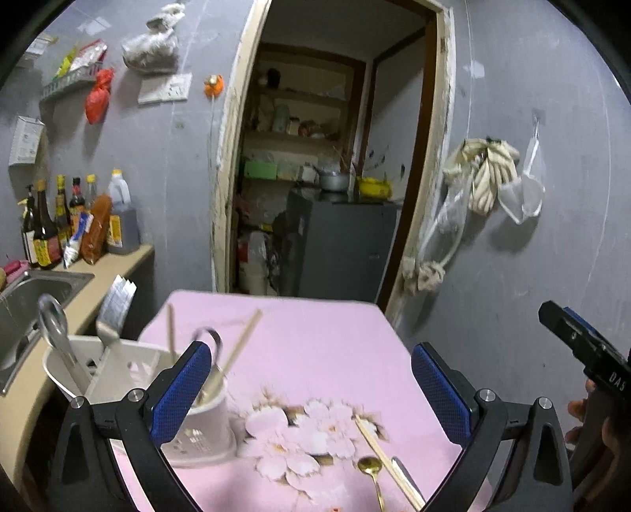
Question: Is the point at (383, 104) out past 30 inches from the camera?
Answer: yep

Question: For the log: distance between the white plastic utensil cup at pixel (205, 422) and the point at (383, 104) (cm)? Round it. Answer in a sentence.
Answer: The Euclidean distance from the white plastic utensil cup at pixel (205, 422) to the point at (383, 104) measures 184 centimetres.

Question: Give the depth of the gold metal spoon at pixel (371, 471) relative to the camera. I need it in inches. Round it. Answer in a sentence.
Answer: Relative to the camera, the gold metal spoon at pixel (371, 471) sits at a depth of 8 inches.

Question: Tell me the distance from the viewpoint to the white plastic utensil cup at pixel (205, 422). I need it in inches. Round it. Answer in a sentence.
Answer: The white plastic utensil cup at pixel (205, 422) lies at roughly 6 inches from the camera.

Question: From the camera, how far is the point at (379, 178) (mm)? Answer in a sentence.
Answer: The point at (379, 178) sits 1357 millimetres from the camera.

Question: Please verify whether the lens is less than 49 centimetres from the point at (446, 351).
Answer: nope

